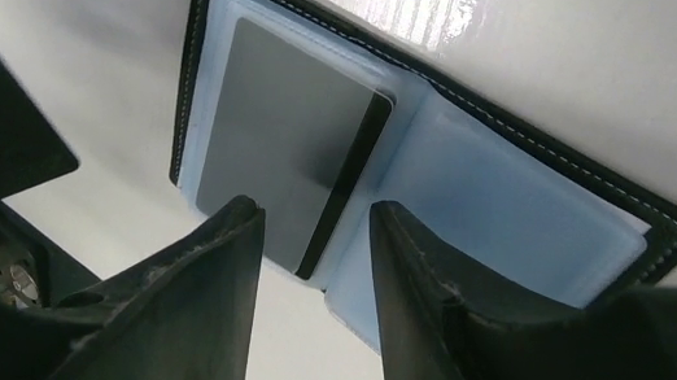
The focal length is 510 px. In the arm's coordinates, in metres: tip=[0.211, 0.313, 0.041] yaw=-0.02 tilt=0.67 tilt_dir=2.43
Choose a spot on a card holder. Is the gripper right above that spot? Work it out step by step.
Card holder: pixel (284, 81)
Where the gripper would land: (349, 175)
Gap right in the picture ≈ -0.024 m
Gap up in the picture ≈ 0.028 m
Picture right, in the arm's axes = (cos(yaw), sin(yaw)) = (cos(-0.02), sin(-0.02)) = (1.000, -0.020)
Picture up, in the arm's axes = (-sin(yaw), cos(yaw)) = (0.020, 1.000)
Move = gap right × picture right + gap up × picture up = -0.024 × (1.000, -0.020) + 0.028 × (0.020, 1.000) = (-0.023, 0.028) m
Goal = tip + move = (0.211, 0.313) + (-0.023, 0.028) = (0.188, 0.341) m
Distance to move = √((-0.023)² + 0.028²) = 0.036 m
Lined up (within 0.02 m)? 0.036 ≥ 0.02, so no
